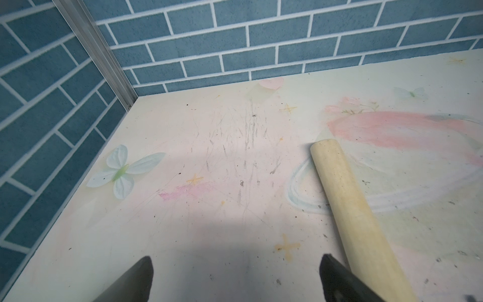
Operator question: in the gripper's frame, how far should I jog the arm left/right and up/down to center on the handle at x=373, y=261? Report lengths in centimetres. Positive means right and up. 10.9, -3.8
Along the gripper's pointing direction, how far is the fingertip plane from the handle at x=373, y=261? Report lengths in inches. 0.9
